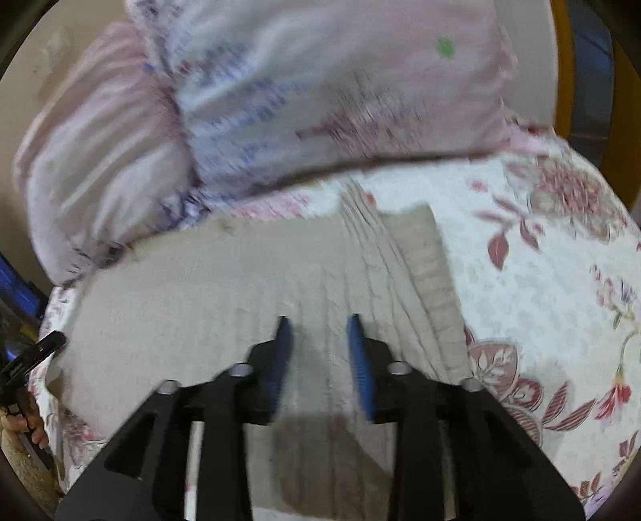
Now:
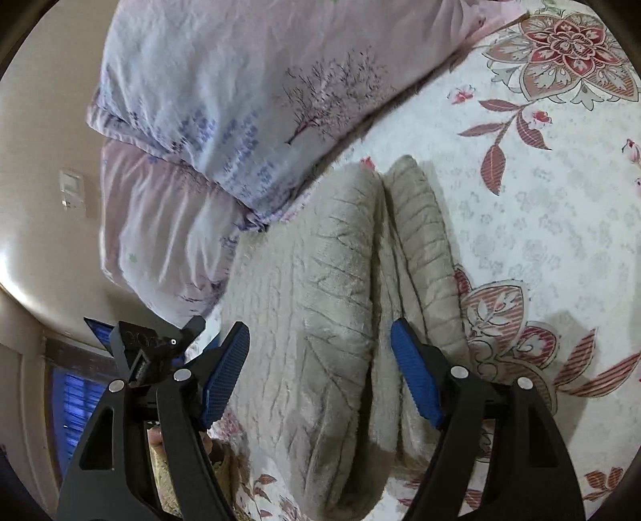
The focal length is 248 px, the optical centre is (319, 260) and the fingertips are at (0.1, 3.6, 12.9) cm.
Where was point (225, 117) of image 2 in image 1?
[265, 71]
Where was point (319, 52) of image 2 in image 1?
[397, 80]
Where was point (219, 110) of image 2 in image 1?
[267, 61]
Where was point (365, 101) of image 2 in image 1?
[393, 145]
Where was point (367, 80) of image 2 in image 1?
[412, 130]
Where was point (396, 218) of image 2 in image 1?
[405, 257]
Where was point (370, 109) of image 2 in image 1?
[387, 154]
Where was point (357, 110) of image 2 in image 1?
[379, 149]
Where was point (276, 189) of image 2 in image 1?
[250, 175]
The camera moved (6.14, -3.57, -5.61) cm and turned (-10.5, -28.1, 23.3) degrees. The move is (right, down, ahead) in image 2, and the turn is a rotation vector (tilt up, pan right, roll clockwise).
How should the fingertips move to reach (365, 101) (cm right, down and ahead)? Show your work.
Match in image 1: (393, 145)
Lens distortion: noticeable, but triangulation still works here
With the camera's turn undone = (393, 145) rotated by (10.5, 28.1, -23.3) degrees = (487, -23)
Parallax in y = -23 − 101 = -124 px
Pixels from centre = -23 − 260 = -283 px
Depth = (focal length × move down − pixels from centre × move ahead) / parallax = (248 × (-3.57) − (-283) × (-5.61)) / (-124) = (-885.36 − 1587.63) / (-124) = -2472.99 / (-124) = 19.9 cm
Right of the camera ≈ 4.5 cm
Down from the camera ≈ -15.2 cm
From the fingertips = (right, down, depth) − fingertips = (4.5, -15.2, 19.9) − (0.1, 3.6, 12.9) = (4.4, -18.8, 7.0) cm
If I closed now, would that point be between the fingertips? no
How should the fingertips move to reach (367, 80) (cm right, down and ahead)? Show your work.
Match in image 1: (412, 130)
Lens distortion: noticeable, but triangulation still works here
With the camera's turn undone = (412, 130) rotated by (10.5, 28.1, -23.3) degrees = (511, -73)
Parallax in y = -73 − 80 = -153 px
Pixels from centre = -73 − 260 = -333 px
Depth = (focal length × move down − pixels from centre × move ahead) / parallax = (248 × (-3.57) − (-333) × (-5.61)) / (-153) = (-885.36 − 1868.13) / (-153) = -2753.49 / (-153) = 18.0 cm
Right of the camera ≈ 4.4 cm
Down from the camera ≈ -16.4 cm
From the fingertips = (right, down, depth) − fingertips = (4.4, -16.4, 18.0) − (0.1, 3.6, 12.9) = (4.3, -20.0, 5.1) cm
If I closed now, would that point be between the fingertips? no
